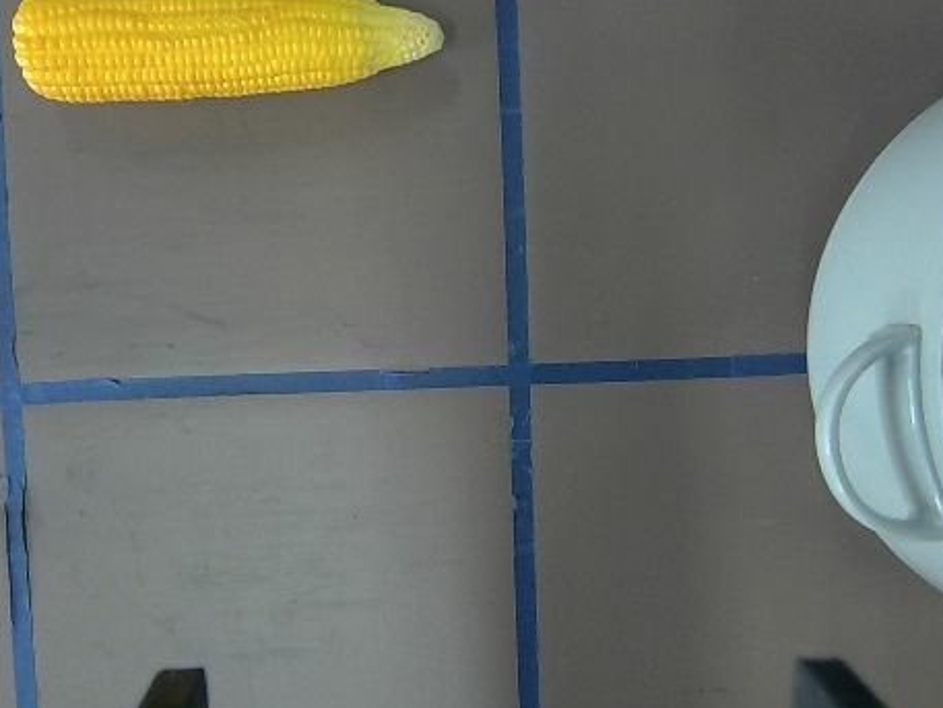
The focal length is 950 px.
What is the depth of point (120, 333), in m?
0.449
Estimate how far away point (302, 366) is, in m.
0.446
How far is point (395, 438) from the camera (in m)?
0.446
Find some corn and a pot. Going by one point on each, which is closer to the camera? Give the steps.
Corn: at (217, 40), depth ≈ 39.8 cm
Pot: at (880, 341), depth ≈ 32.8 cm
Depths: 32.8 < 39.8
Answer: pot
